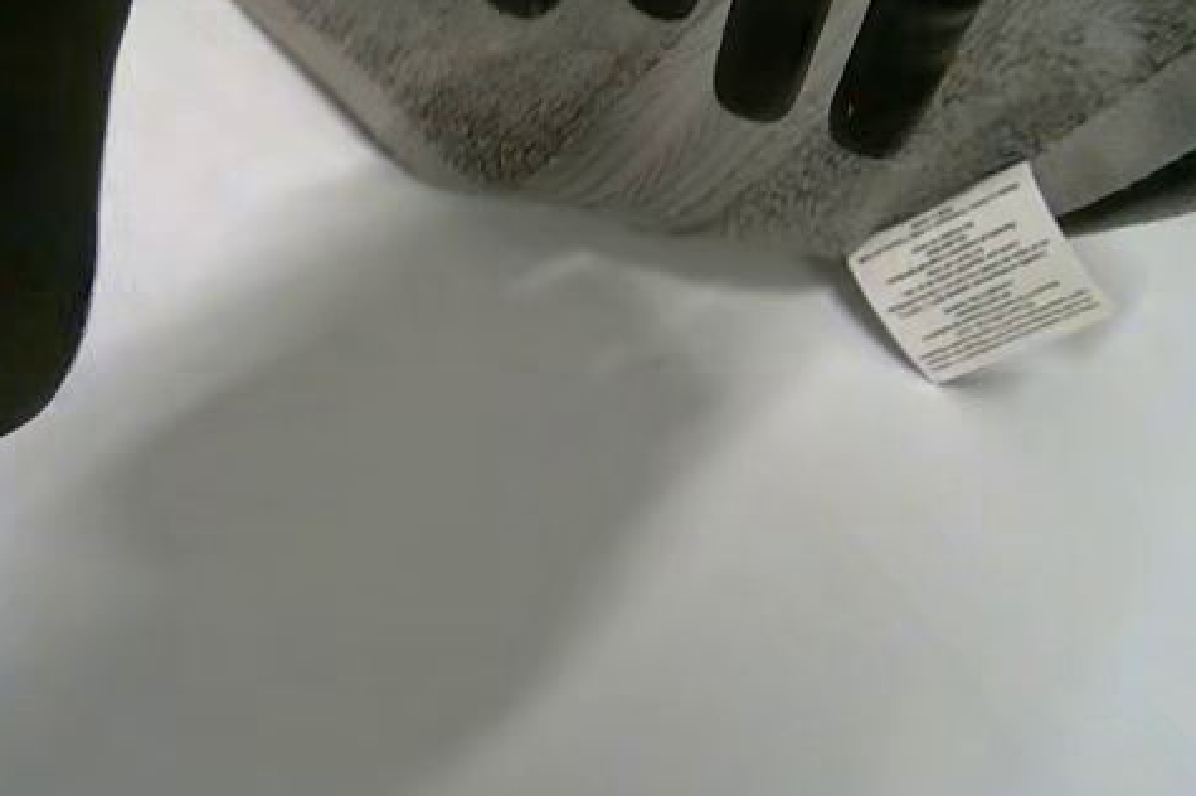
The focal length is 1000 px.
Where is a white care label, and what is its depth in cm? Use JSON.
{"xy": [993, 306], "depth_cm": 26.7}
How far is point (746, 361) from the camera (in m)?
0.260
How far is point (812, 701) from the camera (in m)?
0.222
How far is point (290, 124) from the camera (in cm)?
27.0
